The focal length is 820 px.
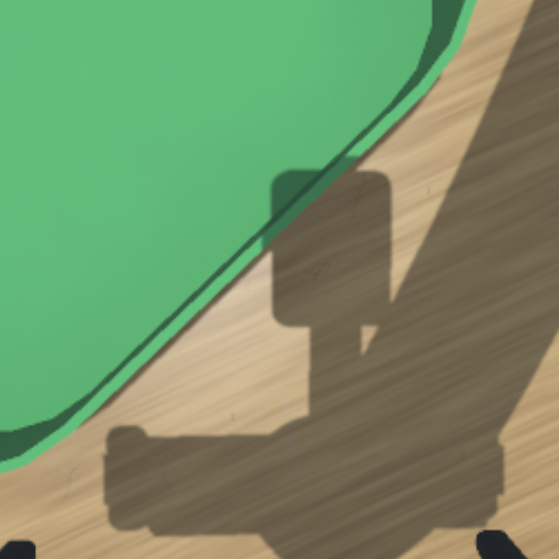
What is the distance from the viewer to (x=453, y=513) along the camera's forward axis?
0.255 m

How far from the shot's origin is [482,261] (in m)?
0.249

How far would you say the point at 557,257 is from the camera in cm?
25.0

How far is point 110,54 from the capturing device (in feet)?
0.771

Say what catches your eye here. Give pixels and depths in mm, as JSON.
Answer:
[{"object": "tray", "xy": [12, 12], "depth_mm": 232}]
